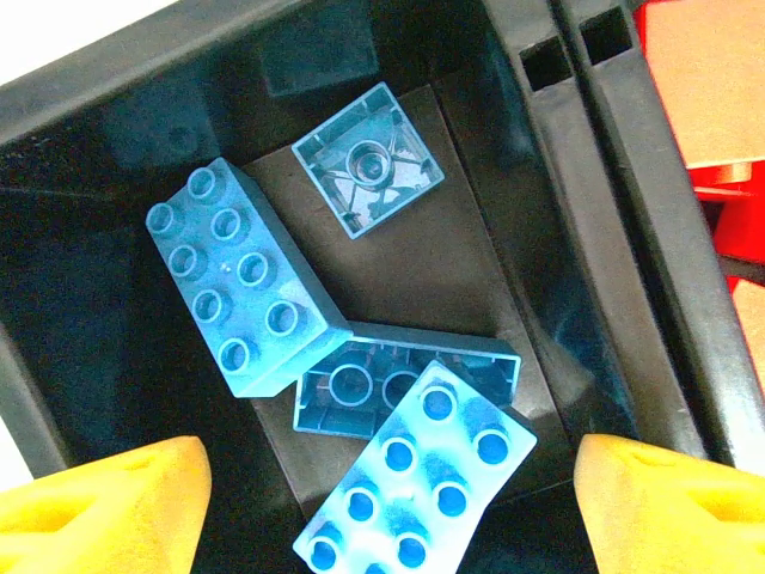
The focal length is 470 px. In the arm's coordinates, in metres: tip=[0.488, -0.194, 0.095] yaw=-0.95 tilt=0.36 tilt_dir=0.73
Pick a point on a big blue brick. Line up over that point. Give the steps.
Big blue brick: pixel (349, 394)
Spot straight below the gripper: (395, 414)
Offset right in the picture ≈ -0.014 m
Offset up in the picture ≈ -0.001 m
Picture right, in the arm's axes = (cos(yaw), sin(yaw)) = (cos(-0.95), sin(-0.95)) = (0.582, -0.813)
Picture up, in the arm's axes = (-sin(yaw), cos(yaw)) = (0.813, 0.582)
Move = offset right × picture right + offset up × picture up = -0.014 × (0.582, -0.813) + (-0.001) × (0.813, 0.582) = (-0.009, 0.011) m
Goal = tip + move = (0.488, -0.194) + (-0.009, 0.011) = (0.479, -0.183) m
Length of the move = √((-0.009)² + 0.011²) = 0.014 m
Lined up before the move (within 0.02 m)? 0.014 < 0.02, so yes
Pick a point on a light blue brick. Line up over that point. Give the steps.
Light blue brick: pixel (367, 160)
Spot straight below the gripper: (395, 414)
Offset right in the picture ≈ -0.008 m
Offset up in the picture ≈ 0.067 m
Picture right, in the arm's axes = (cos(yaw), sin(yaw)) = (cos(-0.95), sin(-0.95)) = (0.582, -0.813)
Picture up, in the arm's axes = (-sin(yaw), cos(yaw)) = (0.813, 0.582)
Move = offset right × picture right + offset up × picture up = -0.008 × (0.582, -0.813) + 0.067 × (0.813, 0.582) = (0.050, 0.045) m
Goal = tip + move = (0.488, -0.194) + (0.050, 0.045) = (0.538, -0.149) m
Length of the move = √(0.050² + 0.045²) = 0.067 m
Lined up before the move (within 0.02 m)? 0.067 ≥ 0.02, so no
